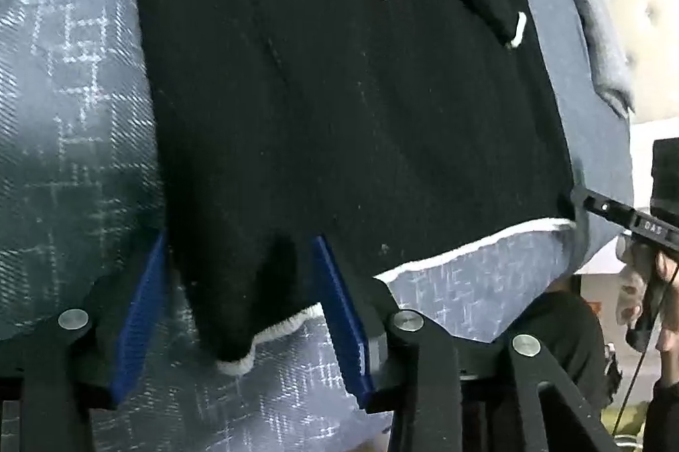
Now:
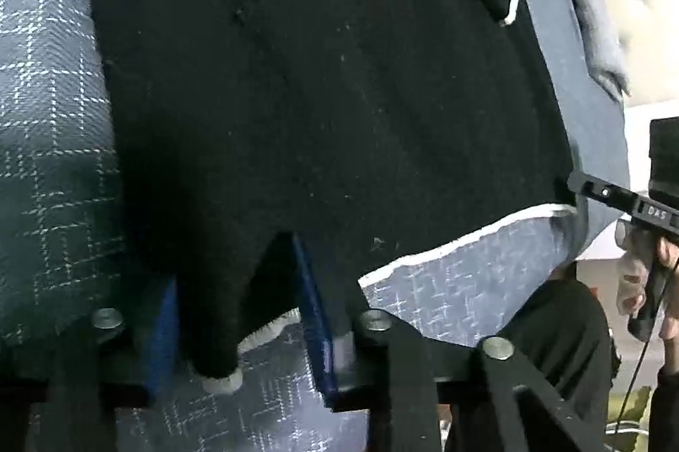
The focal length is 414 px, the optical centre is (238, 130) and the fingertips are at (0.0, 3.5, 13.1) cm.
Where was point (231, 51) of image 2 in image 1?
[264, 81]
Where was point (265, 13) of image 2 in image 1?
[293, 44]
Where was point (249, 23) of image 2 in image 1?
[279, 54]
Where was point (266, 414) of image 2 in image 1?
[283, 400]
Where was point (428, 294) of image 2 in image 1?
[429, 299]
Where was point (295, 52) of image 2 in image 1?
[318, 80]
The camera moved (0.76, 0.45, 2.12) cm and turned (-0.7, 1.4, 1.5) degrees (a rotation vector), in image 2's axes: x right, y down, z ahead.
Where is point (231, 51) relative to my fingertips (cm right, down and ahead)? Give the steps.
Match in image 1: (264, 81)
Lens distortion: small
Corrected for the turn = (264, 81) rotated by (0.7, -1.4, -1.5) degrees = (253, 75)
Parallax in y = 75 - 51 = 24 px
Pixels from centre = 75 - 130 = -55 px
Depth = (focal length * move down - pixels from centre * move ahead) / parallax = (414 * 0.45 - (-55) * 2.12) / 24 = (186.3 - (-116.6)) / 24 = 302.9 / 24 = 12.6 cm
Right of the camera = (x - centre x) * depth / focal length = (231 - 238) * 12.6 / 414 = -0.2 cm
Down from the camera = (y - centre y) * depth / focal length = (51 - 130) * 12.6 / 414 = -2.4 cm
Offset = (right, down, depth) - fingertips = (-0.2, -2.4, 12.6) - (0.0, 3.5, 13.1) = (-0.2, -5.9, -0.5) cm
Between the fingers? no
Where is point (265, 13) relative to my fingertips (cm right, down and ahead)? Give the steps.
Match in image 1: (293, 44)
Lens distortion: small
Corrected for the turn = (293, 44) rotated by (0.7, -1.4, -1.5) degrees = (281, 38)
Parallax in y = 38 - 13 = 25 px
Pixels from centre = 38 - 130 = -92 px
Depth = (focal length * move down - pixels from centre * move ahead) / parallax = (414 * 0.45 - (-92) * 2.12) / 25 = (186.3 - (-195.04)) / 25 = 381.34 / 25 = 15.3 cm
Right of the camera ≈ 1.0 cm
Down from the camera ≈ -4.5 cm
Offset = (right, down, depth) - fingertips = (1.0, -4.5, 15.3) - (0.0, 3.5, 13.1) = (1.0, -8.0, 2.2) cm
Between the fingers? no
